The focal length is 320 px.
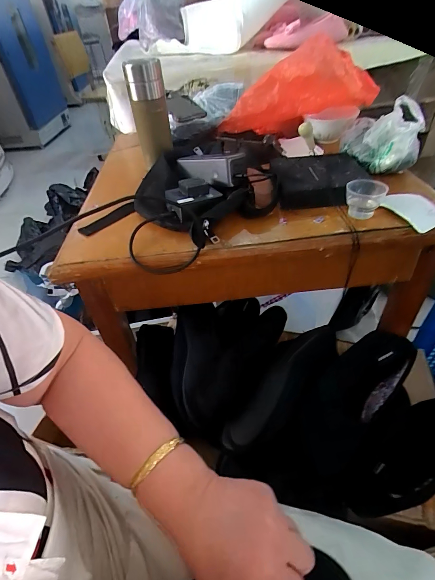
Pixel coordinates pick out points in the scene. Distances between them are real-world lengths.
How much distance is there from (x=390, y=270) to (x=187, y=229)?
33.3 cm

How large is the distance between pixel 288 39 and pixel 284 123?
0.348 meters

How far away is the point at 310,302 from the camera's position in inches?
38.47

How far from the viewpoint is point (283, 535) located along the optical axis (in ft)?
0.806

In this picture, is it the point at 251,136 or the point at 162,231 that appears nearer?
the point at 162,231

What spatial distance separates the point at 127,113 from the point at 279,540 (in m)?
0.883

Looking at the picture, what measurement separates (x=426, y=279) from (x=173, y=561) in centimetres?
55.7

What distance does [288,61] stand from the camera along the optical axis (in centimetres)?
62.9

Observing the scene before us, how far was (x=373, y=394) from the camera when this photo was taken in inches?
19.07

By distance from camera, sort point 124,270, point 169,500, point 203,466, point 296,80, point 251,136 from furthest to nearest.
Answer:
1. point 251,136
2. point 296,80
3. point 124,270
4. point 203,466
5. point 169,500

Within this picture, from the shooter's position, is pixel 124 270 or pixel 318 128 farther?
pixel 318 128

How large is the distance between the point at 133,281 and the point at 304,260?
0.254 m

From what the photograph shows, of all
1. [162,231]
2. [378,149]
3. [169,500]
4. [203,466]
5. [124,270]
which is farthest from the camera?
[378,149]

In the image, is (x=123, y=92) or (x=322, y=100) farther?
(x=123, y=92)

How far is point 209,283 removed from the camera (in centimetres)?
49.5

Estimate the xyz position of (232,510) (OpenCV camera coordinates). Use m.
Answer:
(0.012, 0.176, 0.254)

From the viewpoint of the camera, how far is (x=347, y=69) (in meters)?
0.586

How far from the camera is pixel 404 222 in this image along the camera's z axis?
1.546 feet

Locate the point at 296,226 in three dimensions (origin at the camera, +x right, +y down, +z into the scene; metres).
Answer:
(0.120, -0.096, 0.480)

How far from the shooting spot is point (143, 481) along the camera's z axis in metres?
0.268

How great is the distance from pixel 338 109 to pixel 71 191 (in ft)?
4.487

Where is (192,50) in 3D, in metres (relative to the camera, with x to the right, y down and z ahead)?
(-0.069, -0.663, 0.884)

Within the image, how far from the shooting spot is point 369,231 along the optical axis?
1.519 ft
